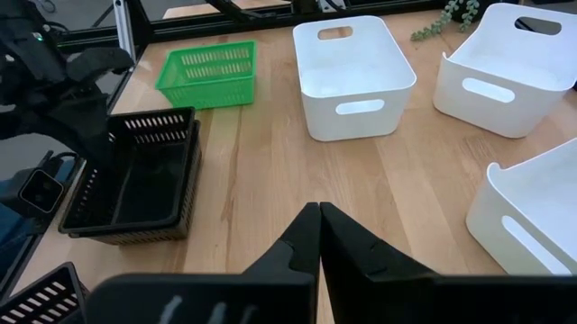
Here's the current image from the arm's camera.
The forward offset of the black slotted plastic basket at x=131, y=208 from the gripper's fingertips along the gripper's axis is 8 inches.
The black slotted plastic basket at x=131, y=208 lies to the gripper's left.
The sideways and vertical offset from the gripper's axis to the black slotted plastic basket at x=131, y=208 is 8 inches left and 5 inches down.
